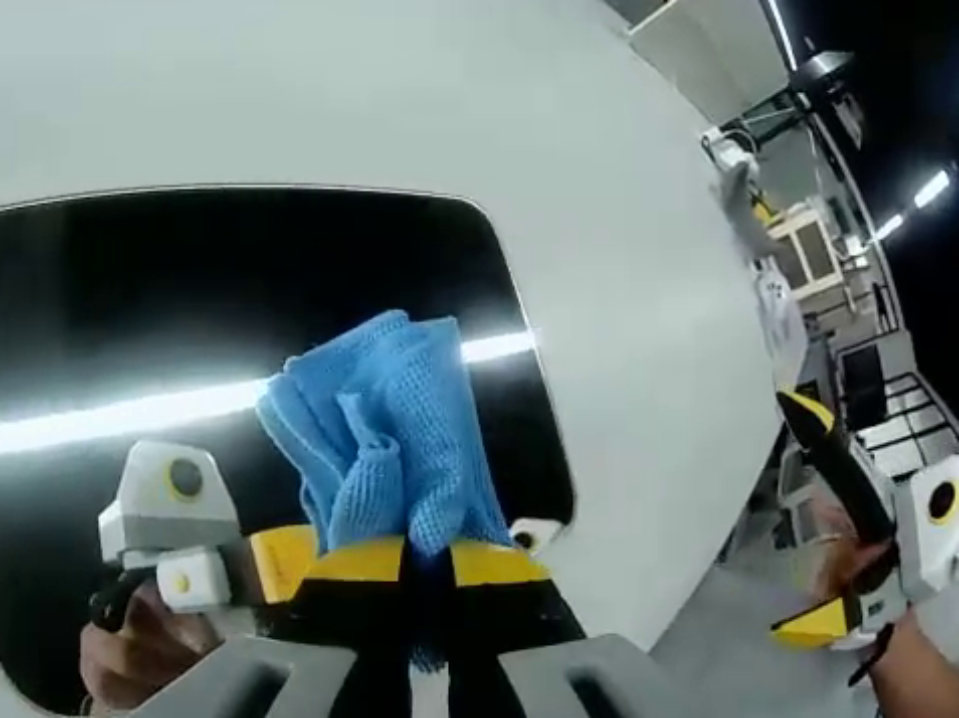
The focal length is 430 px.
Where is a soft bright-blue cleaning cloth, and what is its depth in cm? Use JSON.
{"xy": [370, 413], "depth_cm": 12.1}
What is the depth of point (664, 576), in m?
0.213
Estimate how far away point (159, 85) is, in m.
0.129
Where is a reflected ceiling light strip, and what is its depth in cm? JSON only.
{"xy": [151, 413], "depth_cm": 10.5}
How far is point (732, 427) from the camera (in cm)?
33.0
